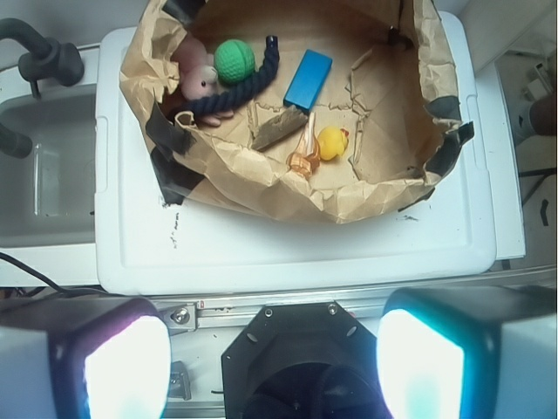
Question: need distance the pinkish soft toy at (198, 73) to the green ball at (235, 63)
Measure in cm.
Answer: My estimate is 3.6 cm.

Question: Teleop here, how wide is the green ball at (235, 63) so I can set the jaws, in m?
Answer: Somewhere near 0.038 m.

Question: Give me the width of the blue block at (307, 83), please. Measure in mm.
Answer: Close to 29 mm.

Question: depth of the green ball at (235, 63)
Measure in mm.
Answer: Roughly 263 mm from the viewpoint.

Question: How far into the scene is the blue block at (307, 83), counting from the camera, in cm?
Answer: 28.8 cm from the camera.

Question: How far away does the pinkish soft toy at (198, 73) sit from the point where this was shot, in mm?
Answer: Estimated at 261 mm.

